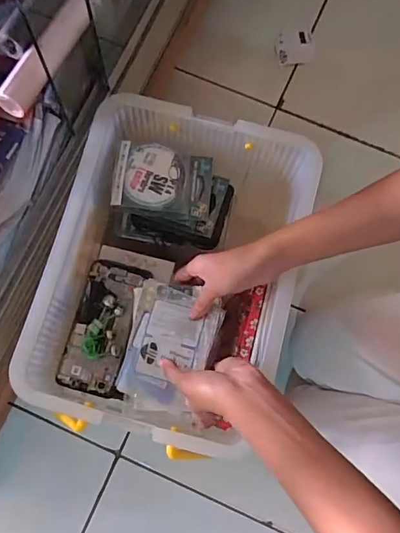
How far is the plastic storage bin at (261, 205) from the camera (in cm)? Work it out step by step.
Endpoints: (248, 121), (157, 443)
True size ≈ 39.0 cm
Size in pixels = sqrt((248 - 157)^2 + (443 - 121)^2) = 335 px
Focal length ≈ 450 px
Distance = focal length * true size / size in pixels = 450 * 39.0 / 335 = 52.4 cm
